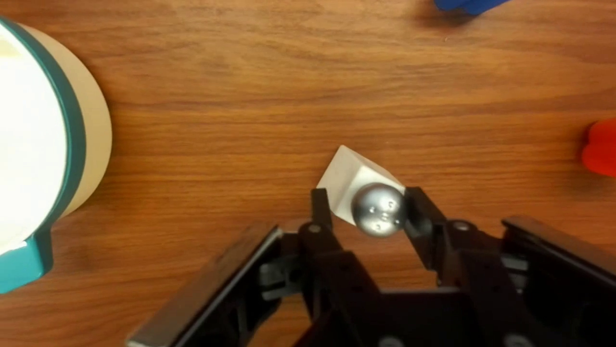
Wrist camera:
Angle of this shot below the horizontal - 78°
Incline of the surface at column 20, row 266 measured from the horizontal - 3°
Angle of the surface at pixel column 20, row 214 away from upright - 71°
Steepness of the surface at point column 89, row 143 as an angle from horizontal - 84°
